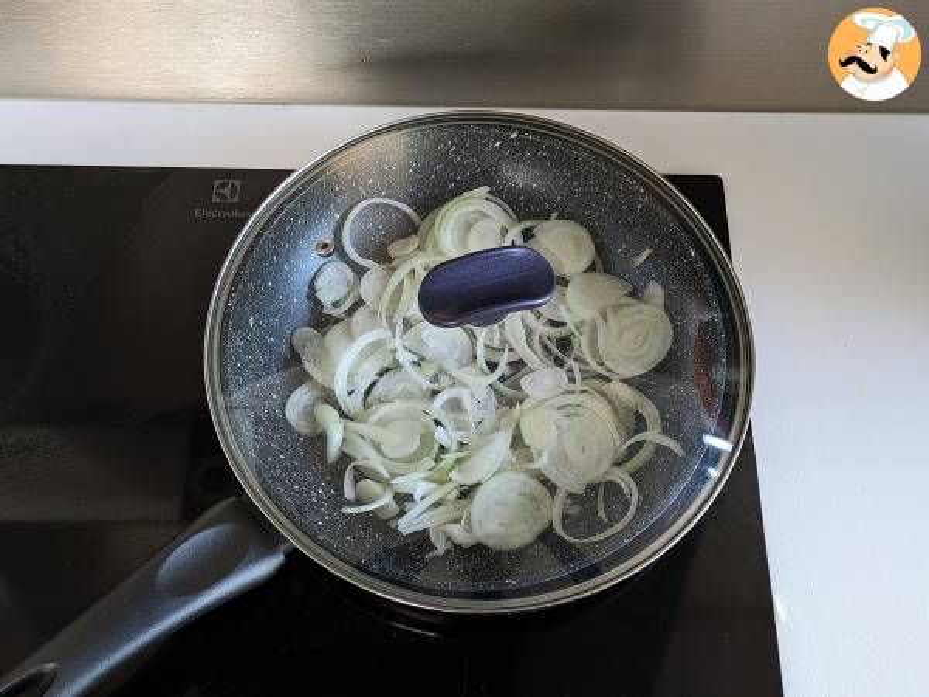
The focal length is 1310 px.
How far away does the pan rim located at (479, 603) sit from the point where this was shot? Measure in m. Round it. 0.64
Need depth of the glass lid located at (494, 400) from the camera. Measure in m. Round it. 0.68
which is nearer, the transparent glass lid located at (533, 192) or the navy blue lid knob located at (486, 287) navy blue lid knob
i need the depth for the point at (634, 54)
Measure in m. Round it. 0.91
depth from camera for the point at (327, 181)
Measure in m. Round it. 0.72
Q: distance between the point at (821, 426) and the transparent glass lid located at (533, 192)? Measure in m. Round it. 0.22
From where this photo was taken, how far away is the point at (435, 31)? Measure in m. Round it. 0.89
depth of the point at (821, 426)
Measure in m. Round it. 0.78
